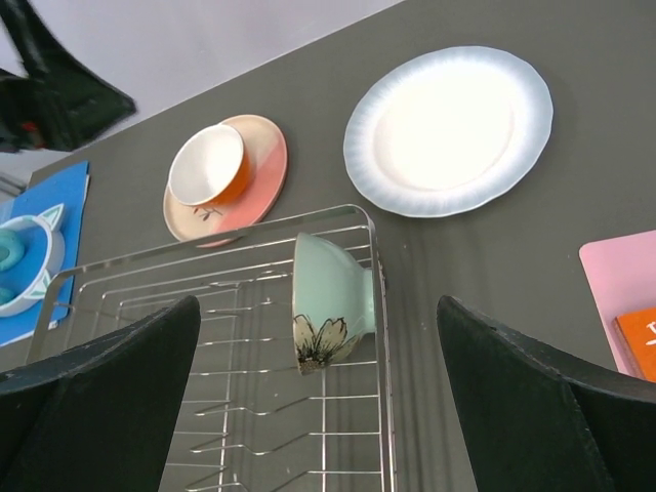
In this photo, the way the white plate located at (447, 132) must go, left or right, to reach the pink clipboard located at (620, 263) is right.
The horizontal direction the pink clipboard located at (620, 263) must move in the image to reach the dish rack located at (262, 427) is left.
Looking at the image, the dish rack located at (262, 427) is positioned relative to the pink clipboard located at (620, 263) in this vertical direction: down.
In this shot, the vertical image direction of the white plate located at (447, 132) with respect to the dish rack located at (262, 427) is up.
